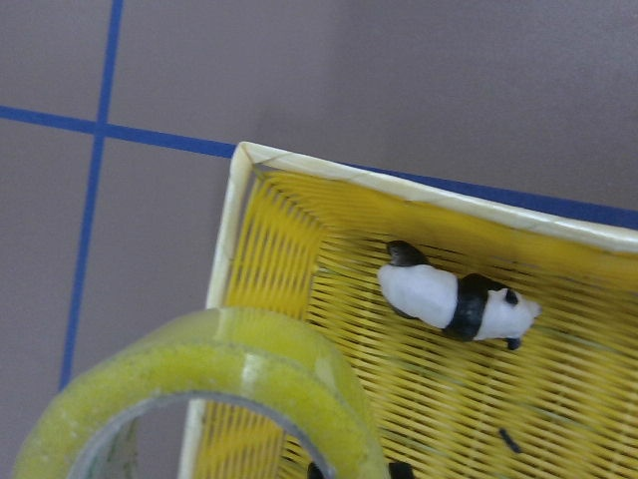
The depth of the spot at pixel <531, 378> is 0.253 m.
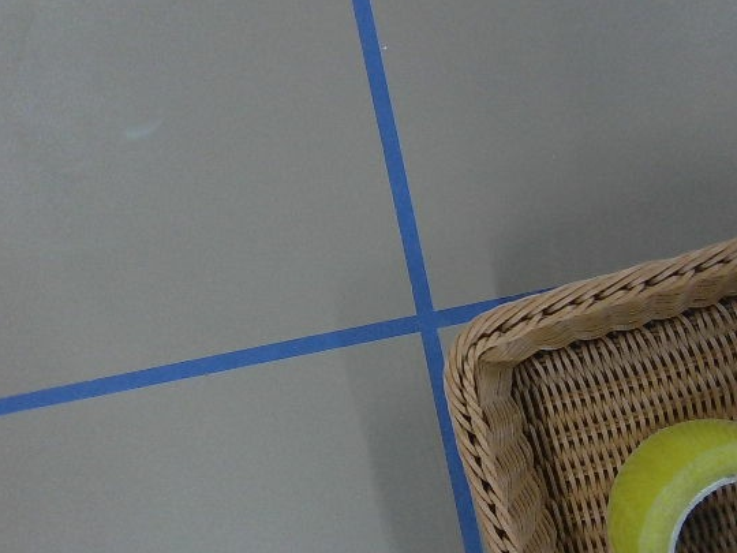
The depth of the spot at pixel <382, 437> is 0.366 m.
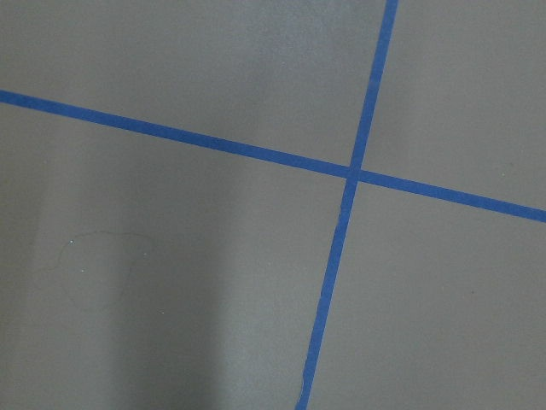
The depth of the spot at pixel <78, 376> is 0.341 m.
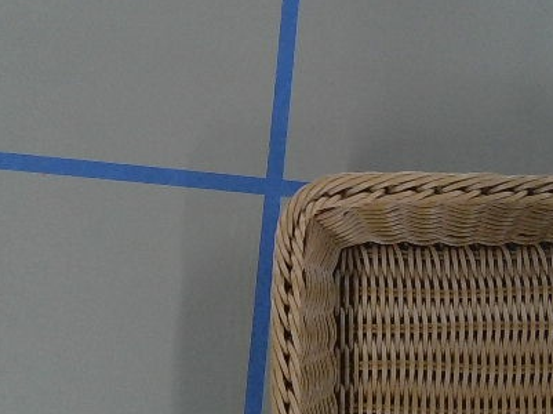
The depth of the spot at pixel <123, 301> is 0.375 m.
